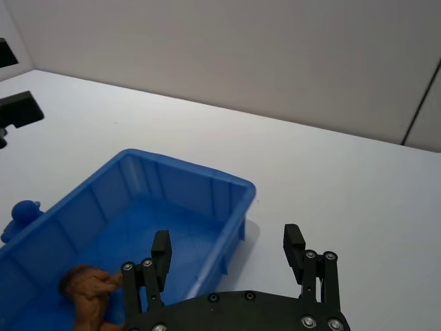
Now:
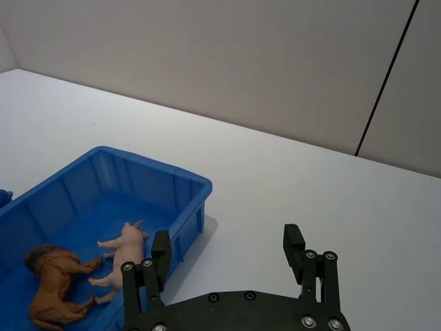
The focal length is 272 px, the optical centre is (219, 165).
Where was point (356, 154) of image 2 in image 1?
[402, 143]
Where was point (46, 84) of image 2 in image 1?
[64, 83]
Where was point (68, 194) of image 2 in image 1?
[97, 203]
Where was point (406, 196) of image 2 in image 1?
out of view
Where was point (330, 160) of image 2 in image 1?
[374, 151]
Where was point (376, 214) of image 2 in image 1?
[438, 212]
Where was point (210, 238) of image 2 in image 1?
[253, 246]
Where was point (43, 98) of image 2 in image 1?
[61, 98]
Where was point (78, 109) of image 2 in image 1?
[98, 108]
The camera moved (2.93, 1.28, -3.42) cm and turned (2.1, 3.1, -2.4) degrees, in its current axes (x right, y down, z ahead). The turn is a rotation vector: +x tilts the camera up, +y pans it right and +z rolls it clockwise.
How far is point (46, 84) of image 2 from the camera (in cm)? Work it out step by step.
Same point in image 1: (64, 83)
Lens distortion: small
Corrected for the turn = (64, 83) rotated by (-2.1, -3.1, 2.4) degrees = (49, 84)
Disparity in x = 49 - 46 = 3 px, too small to triangulate
Depth by eye ≈ 70.6 cm
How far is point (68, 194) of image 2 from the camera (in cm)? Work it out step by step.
Same point in image 1: (97, 203)
Lens distortion: small
Corrected for the turn = (97, 203) rotated by (-2.1, -3.1, 2.4) degrees = (76, 209)
Disparity in y = 209 - 194 = 15 px
Pixels from centre = 209 - 165 = 44 px
Depth = (focal length × move down - pixels from centre × move ahead) / disparity = (272 × 1.28 - 44 × (-3.42)) / 15 = (348.16 - (-150.48)) / 15 = 498.64 / 15 = 33.2 cm
